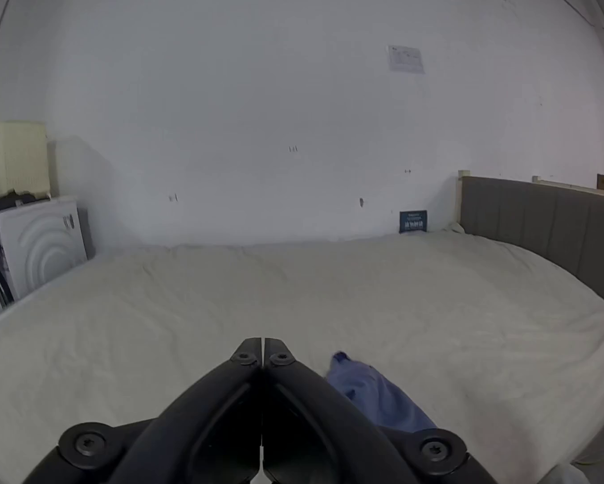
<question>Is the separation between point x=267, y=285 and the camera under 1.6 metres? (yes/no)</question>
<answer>yes</answer>
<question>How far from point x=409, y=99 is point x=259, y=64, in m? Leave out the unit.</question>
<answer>0.815</answer>
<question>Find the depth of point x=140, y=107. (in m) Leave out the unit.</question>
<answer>1.045</answer>
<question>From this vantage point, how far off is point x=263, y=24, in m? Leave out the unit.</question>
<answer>0.990</answer>
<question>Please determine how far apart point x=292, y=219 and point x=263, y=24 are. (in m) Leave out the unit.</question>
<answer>1.064</answer>
